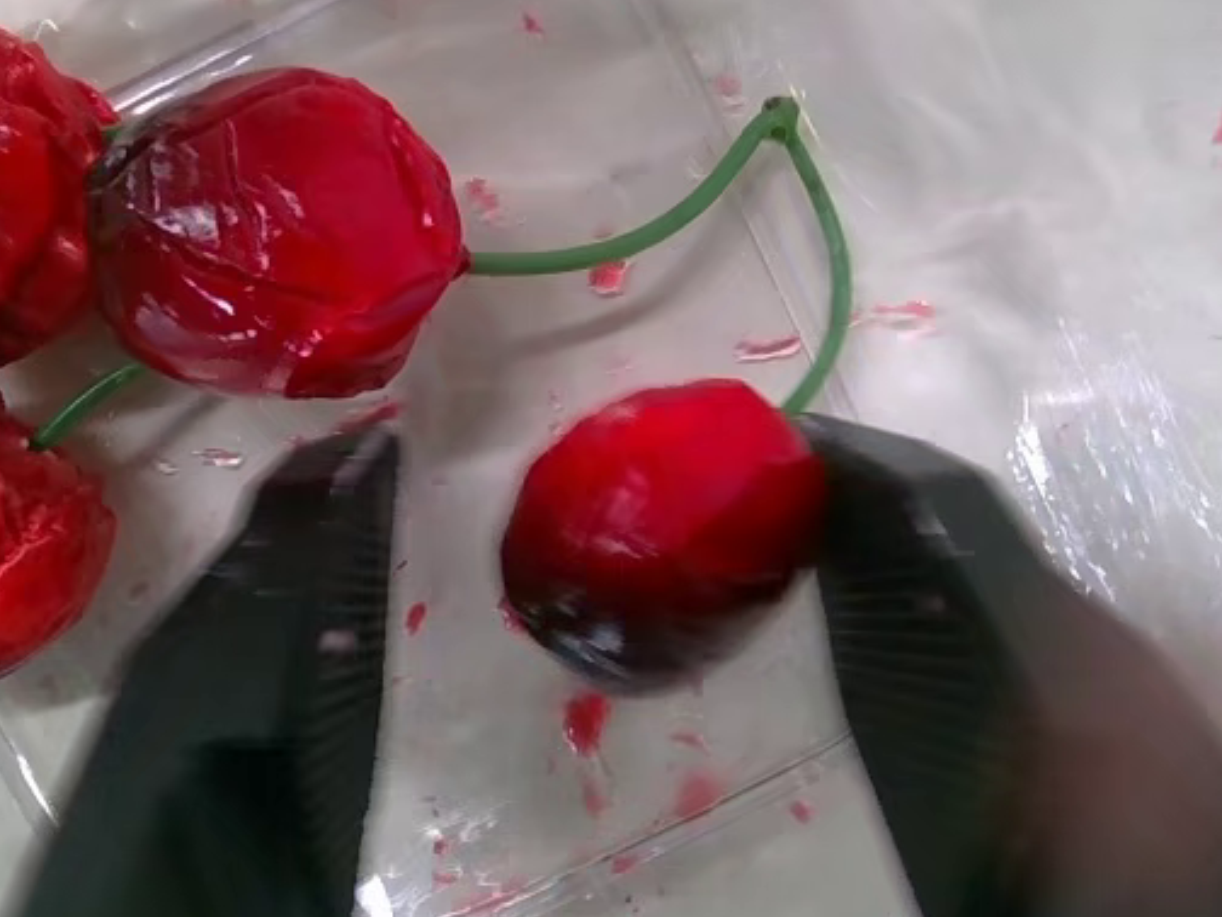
**Check whether the cherry at (667, 513) measures more than 5.9 cm from side to side.**
No.

**The cherry at (667, 513) is how far from the camera (cm)? Leave out the unit.**
7.9

